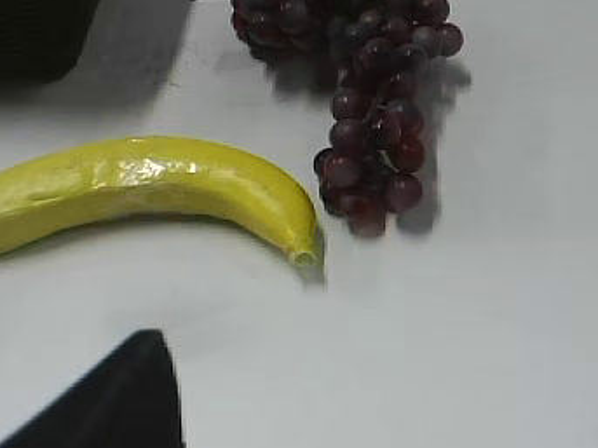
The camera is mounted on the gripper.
If you cut the picture in two and binned the half with the yellow banana, which half, right or left, did you bin? Format: JSON
Answer:
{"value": "left"}
Someone meant to say 'the right one' of the yellow banana and the grape seen at 401,189, as the camera sees them, but said 'the left one' by mistake. Which did they intend, the grape seen at 401,189 or the yellow banana? Format: JSON
Answer:
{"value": "the grape"}
